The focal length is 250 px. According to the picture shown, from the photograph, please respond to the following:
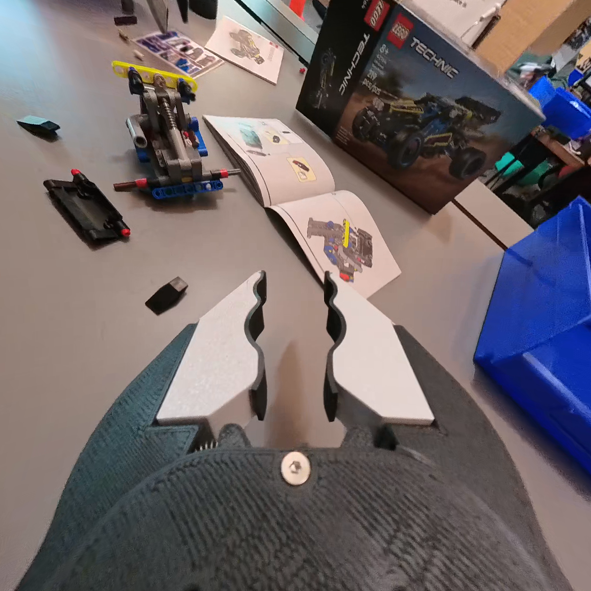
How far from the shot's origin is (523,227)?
493mm

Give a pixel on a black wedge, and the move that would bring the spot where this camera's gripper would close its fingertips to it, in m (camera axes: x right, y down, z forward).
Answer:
(166,295), offset (-0.087, 0.015, 0.015)

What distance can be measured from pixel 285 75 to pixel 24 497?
0.543 m

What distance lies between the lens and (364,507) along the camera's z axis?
0.045 m

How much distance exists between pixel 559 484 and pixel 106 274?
41.9 cm

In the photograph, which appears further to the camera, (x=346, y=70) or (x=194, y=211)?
(x=346, y=70)

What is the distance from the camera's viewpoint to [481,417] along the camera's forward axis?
0.207 ft

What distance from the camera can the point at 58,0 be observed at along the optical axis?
0.273 meters

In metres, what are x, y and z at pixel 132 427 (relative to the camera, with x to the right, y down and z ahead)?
(-0.040, 0.032, 0.060)

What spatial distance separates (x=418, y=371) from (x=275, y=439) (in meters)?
0.119

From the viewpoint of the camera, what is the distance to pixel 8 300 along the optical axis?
0.457ft

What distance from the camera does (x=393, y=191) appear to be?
1.187 ft

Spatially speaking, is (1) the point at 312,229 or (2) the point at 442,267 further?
(2) the point at 442,267

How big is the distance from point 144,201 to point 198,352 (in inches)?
7.02

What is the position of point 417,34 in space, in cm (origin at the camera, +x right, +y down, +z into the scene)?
(12.5, -26.6, 25.3)

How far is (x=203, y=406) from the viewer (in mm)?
65

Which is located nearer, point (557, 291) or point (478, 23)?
point (557, 291)

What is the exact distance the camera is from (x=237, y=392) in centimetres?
6.8
